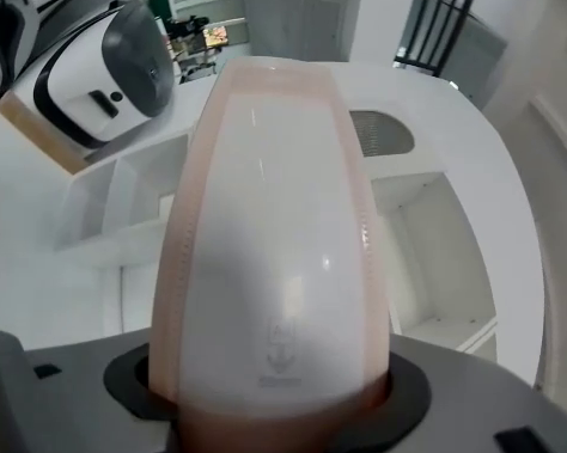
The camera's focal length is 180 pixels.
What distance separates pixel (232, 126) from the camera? 9.6 cm
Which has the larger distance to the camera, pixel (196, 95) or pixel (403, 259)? Pixel (196, 95)
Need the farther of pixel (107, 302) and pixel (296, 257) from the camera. Pixel (107, 302)
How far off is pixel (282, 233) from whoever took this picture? 8.2 cm
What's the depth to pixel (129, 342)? 6.2 cm
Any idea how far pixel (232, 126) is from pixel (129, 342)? 13.1 cm
